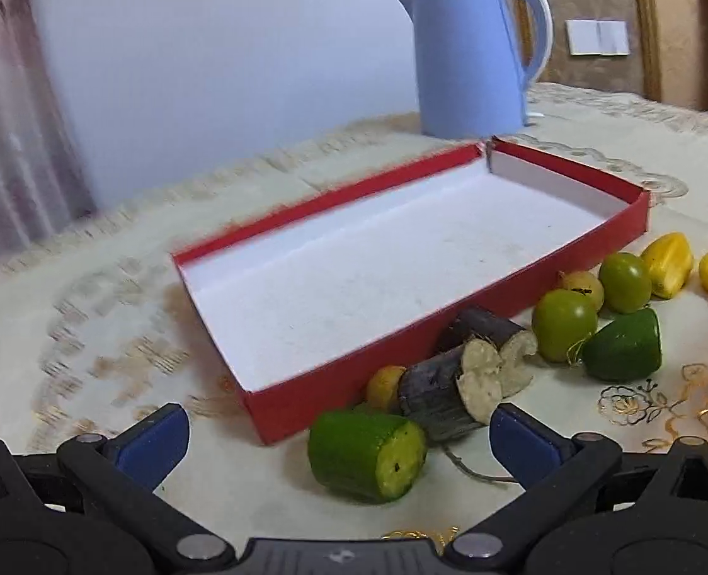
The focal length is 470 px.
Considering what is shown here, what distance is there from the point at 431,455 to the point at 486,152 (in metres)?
0.34

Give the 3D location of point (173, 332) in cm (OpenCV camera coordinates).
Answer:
(-12.4, 3.1, 30.7)

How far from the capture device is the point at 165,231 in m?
0.48

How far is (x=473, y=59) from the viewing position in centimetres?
54.0

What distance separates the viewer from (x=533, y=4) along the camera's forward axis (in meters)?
0.51

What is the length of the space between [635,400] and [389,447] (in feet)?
0.39

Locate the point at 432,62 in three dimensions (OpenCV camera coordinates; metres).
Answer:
(0.104, -0.294, 0.563)

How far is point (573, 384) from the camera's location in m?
0.20

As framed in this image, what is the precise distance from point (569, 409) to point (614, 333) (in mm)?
41

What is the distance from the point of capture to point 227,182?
1.950ft

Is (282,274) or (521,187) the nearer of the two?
(282,274)

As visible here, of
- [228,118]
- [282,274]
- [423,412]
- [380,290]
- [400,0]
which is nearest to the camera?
[423,412]

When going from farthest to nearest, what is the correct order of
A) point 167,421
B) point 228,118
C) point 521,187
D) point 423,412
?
point 228,118 → point 521,187 → point 423,412 → point 167,421

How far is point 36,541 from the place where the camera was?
5.1 cm

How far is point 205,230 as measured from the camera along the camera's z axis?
0.46 metres

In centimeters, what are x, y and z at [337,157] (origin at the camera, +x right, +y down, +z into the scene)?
(-2.0, -16.9, 59.9)

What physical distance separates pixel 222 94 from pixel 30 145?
1.808ft

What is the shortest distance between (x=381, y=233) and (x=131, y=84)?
1081 mm

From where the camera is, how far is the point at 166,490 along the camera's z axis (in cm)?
19.1

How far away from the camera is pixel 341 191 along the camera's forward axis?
1.259 ft

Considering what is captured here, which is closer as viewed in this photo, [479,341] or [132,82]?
[479,341]

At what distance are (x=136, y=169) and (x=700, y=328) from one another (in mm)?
1338

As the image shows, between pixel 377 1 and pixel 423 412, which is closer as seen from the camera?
pixel 423 412
